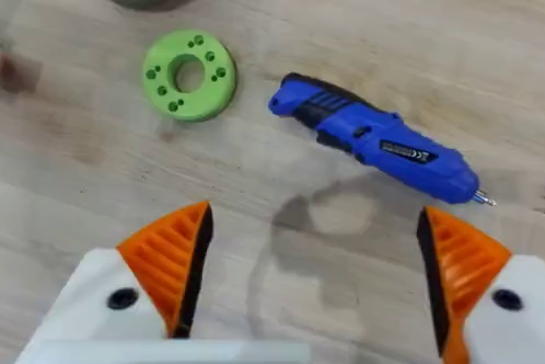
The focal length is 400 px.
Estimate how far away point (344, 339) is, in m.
0.395
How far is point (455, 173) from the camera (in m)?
0.348
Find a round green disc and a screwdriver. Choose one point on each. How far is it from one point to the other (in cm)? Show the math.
Round green disc: at (183, 45), depth ≈ 38.7 cm
Screwdriver: at (362, 131), depth ≈ 35.7 cm
Gap in the image plane ≈ 19.0 cm
Depth gap = 38.7 − 35.7 = 3.0 cm
Distance = √(gap in the image plane² + depth gap²) = √(19.0² + 3.0²) = 19.2 cm
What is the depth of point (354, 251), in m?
0.396
